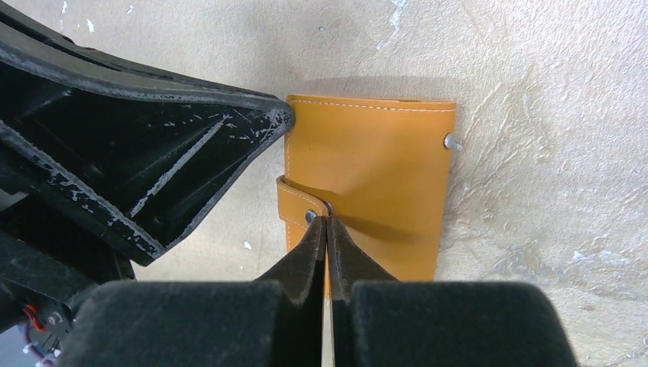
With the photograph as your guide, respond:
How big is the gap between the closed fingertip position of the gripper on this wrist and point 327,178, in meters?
0.021

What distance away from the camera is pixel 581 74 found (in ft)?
0.388

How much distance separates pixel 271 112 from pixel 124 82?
5.7 cm

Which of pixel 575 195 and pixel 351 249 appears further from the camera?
pixel 575 195

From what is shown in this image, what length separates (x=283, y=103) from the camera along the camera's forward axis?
14.5cm

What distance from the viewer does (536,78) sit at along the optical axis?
4.87 inches

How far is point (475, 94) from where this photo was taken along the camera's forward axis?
13.4 cm

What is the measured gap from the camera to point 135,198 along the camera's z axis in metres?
0.111

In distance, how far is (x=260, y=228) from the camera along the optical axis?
209mm

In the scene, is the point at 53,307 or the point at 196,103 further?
the point at 53,307

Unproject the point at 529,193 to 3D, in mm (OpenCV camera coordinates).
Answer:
(84, 2, 140)

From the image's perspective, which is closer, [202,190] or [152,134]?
[152,134]

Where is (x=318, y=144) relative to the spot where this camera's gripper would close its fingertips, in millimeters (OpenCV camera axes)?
(-4, -35, 2)

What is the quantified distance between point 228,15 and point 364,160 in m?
0.100

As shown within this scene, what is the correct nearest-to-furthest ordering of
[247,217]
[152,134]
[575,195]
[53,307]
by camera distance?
[152,134]
[575,195]
[247,217]
[53,307]

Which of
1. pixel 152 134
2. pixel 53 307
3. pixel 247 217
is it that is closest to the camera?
pixel 152 134

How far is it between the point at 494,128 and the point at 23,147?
15.4 cm

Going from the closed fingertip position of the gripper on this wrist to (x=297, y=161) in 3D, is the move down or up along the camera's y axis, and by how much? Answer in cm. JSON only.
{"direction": "up", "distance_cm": 2.8}

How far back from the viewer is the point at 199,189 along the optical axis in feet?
0.439

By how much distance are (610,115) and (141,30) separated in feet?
0.746

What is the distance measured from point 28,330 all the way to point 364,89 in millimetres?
527

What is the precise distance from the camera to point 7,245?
0.080 meters

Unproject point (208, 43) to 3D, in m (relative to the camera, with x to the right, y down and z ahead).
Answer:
(-0.063, -0.076, 0.172)

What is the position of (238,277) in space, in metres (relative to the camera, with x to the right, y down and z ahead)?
(-0.064, 0.062, 0.233)

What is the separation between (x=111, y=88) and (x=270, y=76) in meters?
0.085

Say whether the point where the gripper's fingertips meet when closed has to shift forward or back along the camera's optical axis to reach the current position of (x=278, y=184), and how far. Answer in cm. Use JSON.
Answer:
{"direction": "forward", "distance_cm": 2.1}

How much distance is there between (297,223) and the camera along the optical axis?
0.171 meters
